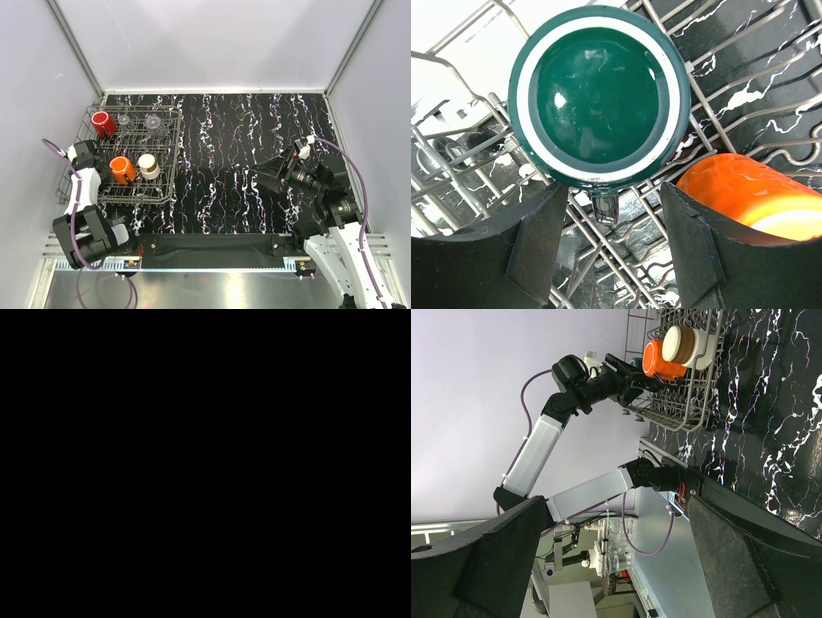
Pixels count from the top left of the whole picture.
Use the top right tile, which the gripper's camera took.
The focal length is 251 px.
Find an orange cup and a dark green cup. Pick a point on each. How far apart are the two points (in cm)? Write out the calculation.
Orange cup: pixel (751, 196), depth ≈ 13.0 cm
Dark green cup: pixel (600, 93), depth ≈ 11.1 cm
Offset in the image plane ≈ 9.1 cm
Depth offset = 13.0 - 11.1 = 1.9 cm
Total distance = √(offset in the image plane² + depth offset²) = √(9.1² + 1.9²) = 9.3 cm
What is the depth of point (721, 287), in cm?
6.9
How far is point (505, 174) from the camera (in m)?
0.215
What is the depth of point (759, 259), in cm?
5.1
